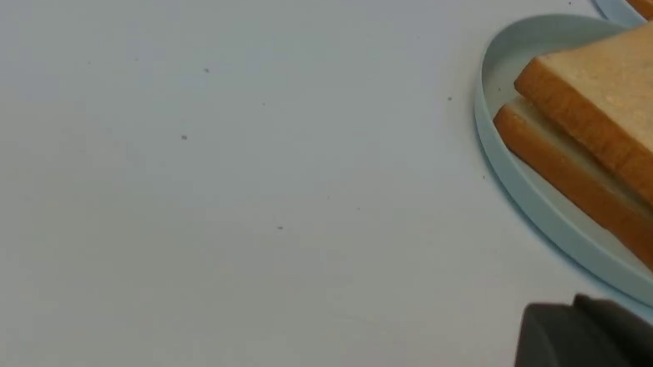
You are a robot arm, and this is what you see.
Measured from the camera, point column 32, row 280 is 22.6cm away.
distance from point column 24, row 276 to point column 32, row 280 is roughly 0.3cm
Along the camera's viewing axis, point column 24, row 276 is 22.6cm out.
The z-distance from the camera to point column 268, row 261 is 26.1cm.
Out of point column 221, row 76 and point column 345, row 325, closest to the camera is point column 345, row 325.
